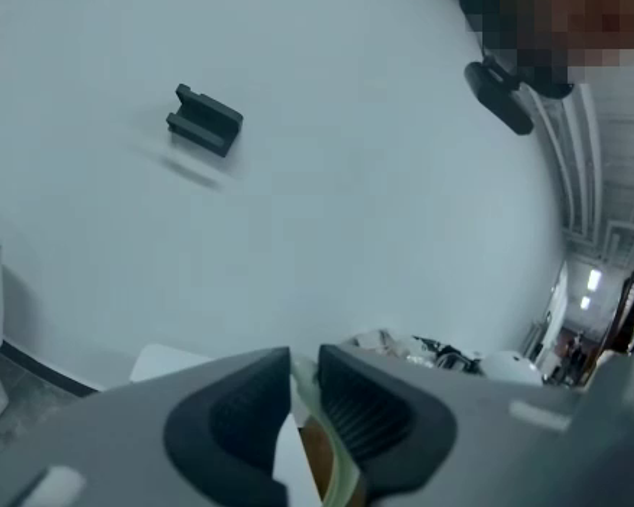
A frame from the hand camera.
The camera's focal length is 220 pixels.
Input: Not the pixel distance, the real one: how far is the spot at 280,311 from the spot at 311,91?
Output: 69.1cm
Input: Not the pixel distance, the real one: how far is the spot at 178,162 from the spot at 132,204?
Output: 17.2cm
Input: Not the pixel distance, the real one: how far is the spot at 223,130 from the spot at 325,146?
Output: 29.6cm
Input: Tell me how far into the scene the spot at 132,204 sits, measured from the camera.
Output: 45.4cm
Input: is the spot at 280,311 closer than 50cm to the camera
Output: No
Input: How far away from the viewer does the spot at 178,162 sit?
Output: 47.4cm
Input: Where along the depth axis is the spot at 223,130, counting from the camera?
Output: 47.7cm
